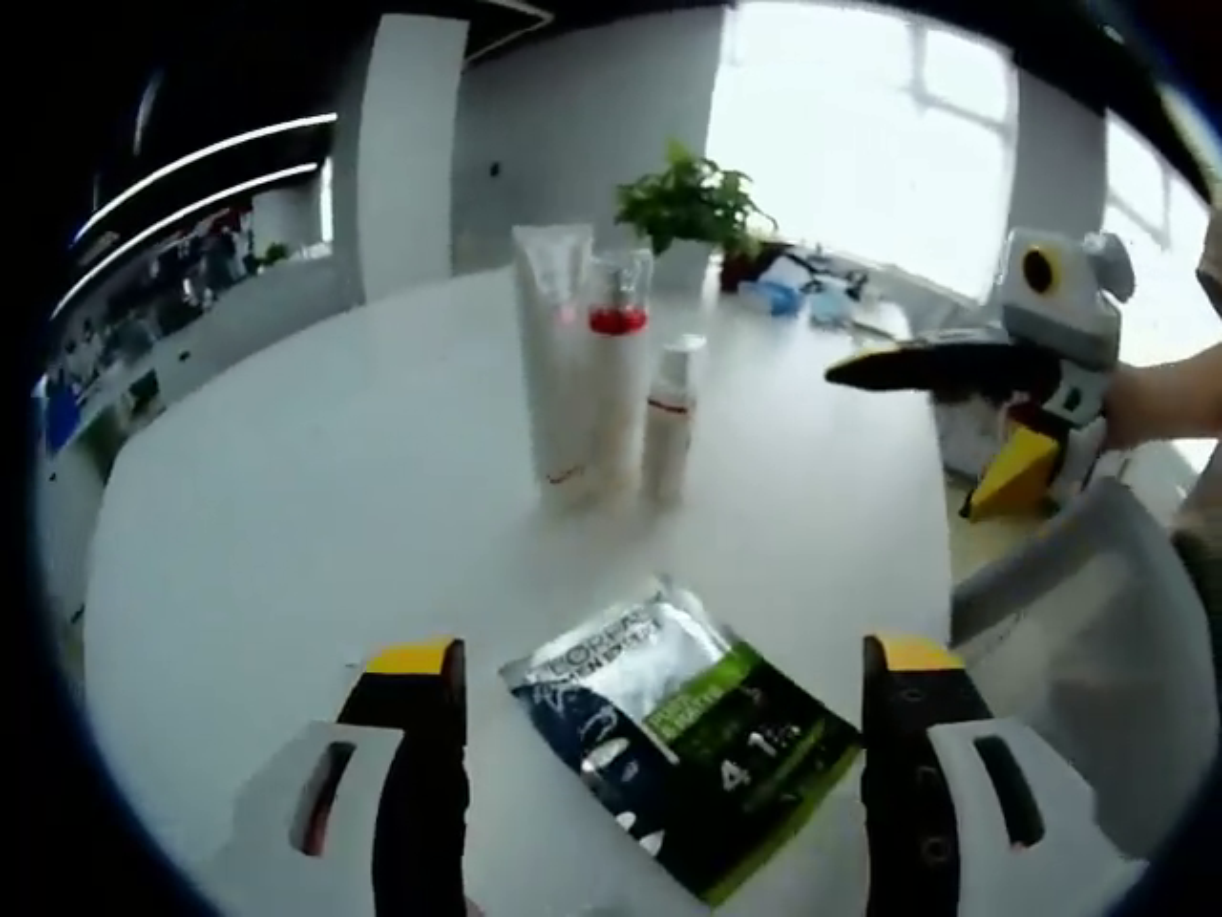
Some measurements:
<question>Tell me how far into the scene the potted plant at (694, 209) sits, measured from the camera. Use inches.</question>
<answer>~30.1 inches</answer>
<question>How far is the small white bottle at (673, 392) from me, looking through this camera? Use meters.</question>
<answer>~0.242 meters</answer>
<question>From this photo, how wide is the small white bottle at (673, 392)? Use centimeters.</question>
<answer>~3.0 centimeters</answer>
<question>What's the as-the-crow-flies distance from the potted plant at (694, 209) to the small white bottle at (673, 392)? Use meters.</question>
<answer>~0.751 meters</answer>
